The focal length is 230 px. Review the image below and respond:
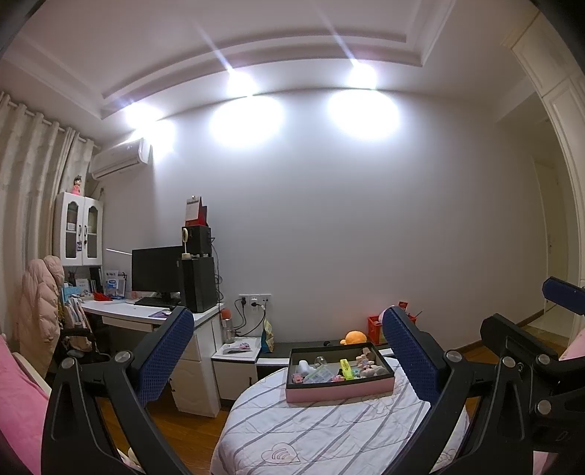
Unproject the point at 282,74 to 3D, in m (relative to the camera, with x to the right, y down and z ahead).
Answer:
(-0.072, -1.411, 1.600)

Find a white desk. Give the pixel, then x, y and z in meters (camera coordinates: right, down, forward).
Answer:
[144,313], at (-1.012, 0.515, 1.257)

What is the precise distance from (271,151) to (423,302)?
1763 millimetres

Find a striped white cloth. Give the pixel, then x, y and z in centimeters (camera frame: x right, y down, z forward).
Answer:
[329,435], at (7.8, 39.7, 32.5)

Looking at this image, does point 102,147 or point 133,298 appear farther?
point 102,147

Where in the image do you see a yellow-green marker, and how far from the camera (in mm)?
(346, 368), 539 mm

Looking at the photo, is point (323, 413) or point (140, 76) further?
point (140, 76)

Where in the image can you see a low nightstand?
(236, 359)

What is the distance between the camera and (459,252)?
1.612 meters

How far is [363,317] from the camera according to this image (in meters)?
1.618

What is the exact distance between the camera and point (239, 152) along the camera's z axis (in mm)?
1782

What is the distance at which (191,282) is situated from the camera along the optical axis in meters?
1.366

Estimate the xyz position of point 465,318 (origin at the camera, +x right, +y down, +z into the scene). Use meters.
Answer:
(1.601, 0.735, 1.554)

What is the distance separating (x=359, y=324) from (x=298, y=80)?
2128 millimetres

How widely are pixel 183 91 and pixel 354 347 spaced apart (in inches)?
89.62

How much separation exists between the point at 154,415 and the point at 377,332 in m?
1.703

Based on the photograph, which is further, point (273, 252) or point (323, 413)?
point (273, 252)

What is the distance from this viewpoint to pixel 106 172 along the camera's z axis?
5.810ft

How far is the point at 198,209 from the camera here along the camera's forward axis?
1.499 m

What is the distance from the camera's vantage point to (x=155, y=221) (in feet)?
5.862

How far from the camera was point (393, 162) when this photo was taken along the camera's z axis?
1.706 meters
